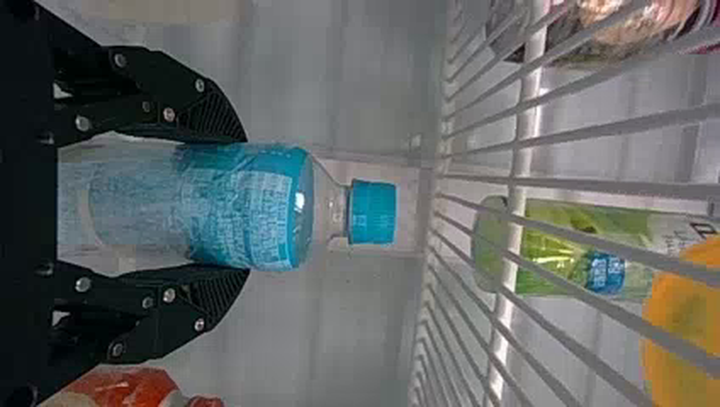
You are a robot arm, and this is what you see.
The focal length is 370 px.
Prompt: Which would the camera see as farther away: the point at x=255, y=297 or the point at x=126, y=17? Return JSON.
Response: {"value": "point at x=255, y=297"}

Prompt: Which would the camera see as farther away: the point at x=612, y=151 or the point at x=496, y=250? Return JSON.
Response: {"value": "point at x=612, y=151"}

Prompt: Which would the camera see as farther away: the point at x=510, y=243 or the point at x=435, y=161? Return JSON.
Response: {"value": "point at x=435, y=161"}

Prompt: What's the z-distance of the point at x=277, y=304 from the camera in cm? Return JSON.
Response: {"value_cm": 37.6}

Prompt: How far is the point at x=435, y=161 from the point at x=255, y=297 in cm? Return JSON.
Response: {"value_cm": 22.6}

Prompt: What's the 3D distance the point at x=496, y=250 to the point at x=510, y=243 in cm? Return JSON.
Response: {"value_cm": 1.1}

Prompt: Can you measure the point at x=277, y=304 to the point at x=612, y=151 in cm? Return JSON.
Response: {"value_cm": 37.7}

